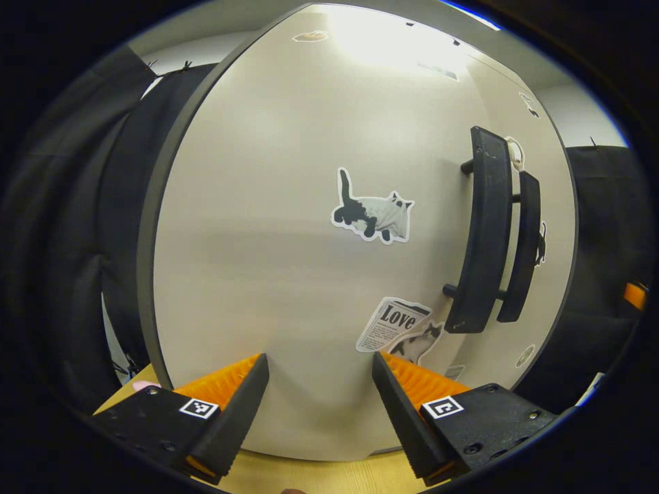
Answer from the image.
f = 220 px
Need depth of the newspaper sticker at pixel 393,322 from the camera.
About 14.2 centimetres from the camera.
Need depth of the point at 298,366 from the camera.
About 13.9 centimetres from the camera.
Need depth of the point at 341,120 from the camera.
About 12.8 centimetres from the camera.
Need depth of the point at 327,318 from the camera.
About 13.8 centimetres from the camera.
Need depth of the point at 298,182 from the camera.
About 12.9 centimetres from the camera.
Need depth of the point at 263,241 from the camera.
About 12.8 centimetres from the camera.
